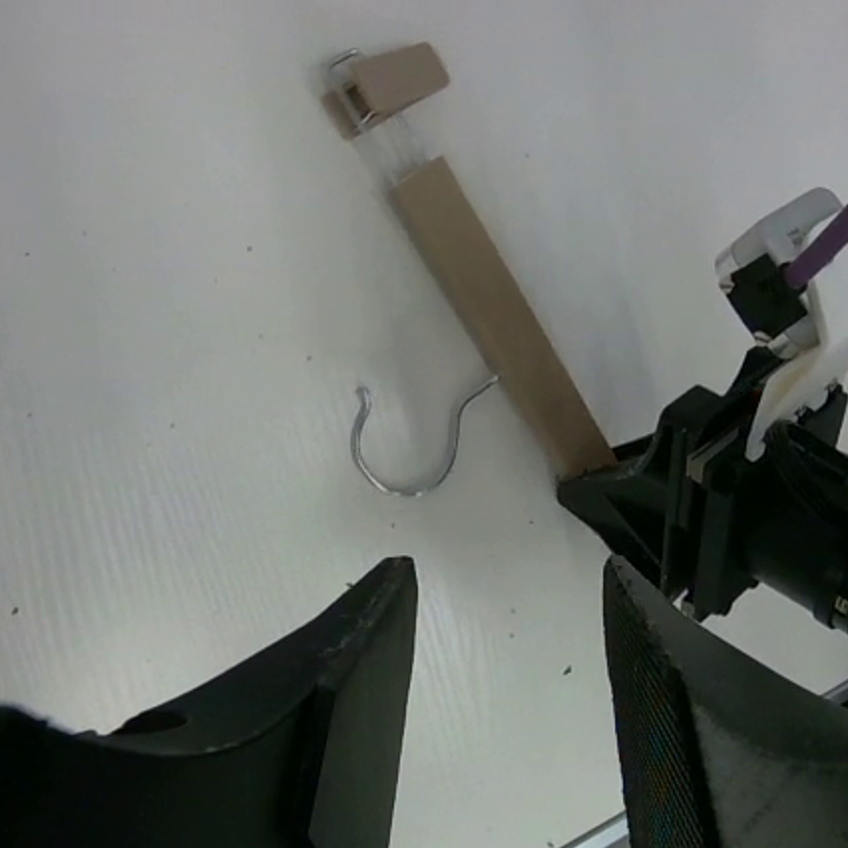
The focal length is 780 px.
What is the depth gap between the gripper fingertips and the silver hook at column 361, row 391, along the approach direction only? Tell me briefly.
Approximately 15.8 centimetres.
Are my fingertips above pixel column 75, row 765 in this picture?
Yes.
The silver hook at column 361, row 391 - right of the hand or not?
No
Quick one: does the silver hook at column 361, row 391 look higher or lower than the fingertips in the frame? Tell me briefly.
In the frame, the silver hook at column 361, row 391 appears higher than the fingertips.
